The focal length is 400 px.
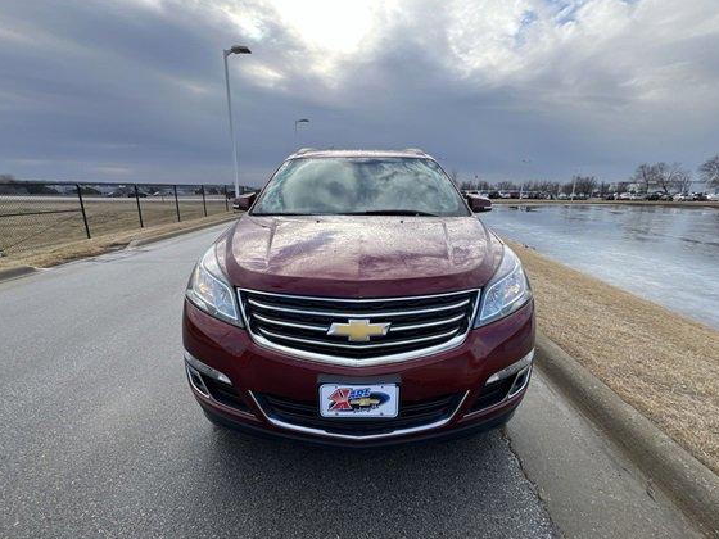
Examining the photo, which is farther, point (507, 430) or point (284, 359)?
point (507, 430)

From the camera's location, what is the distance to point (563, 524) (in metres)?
1.87

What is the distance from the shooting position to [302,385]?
70.5 inches

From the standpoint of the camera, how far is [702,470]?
6.82 ft

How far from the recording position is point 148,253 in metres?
9.72

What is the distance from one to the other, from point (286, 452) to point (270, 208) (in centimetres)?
176

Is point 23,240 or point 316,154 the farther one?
point 23,240

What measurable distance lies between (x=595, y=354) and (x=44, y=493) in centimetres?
410

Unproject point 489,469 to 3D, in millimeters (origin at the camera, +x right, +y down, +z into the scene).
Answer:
(741, 1135, 2235)

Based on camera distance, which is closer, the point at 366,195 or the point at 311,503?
the point at 311,503

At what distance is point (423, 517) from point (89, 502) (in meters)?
1.66

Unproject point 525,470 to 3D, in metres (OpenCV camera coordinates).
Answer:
(0.95, 1.14, 2.23)

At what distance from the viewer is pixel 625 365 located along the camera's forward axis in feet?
11.3

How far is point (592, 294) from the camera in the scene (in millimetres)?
7110

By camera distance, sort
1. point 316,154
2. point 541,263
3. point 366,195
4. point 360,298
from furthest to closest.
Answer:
point 541,263 → point 316,154 → point 366,195 → point 360,298

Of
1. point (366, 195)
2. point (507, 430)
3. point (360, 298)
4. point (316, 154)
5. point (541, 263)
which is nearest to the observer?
point (360, 298)

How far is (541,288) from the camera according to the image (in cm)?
655

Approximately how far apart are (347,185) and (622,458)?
2.62m

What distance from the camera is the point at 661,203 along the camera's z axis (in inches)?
2895

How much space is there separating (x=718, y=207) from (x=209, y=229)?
8297cm

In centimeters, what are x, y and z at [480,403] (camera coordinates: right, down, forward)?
(59, 66, 194)

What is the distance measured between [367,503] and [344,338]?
89cm

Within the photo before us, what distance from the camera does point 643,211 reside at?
5075cm
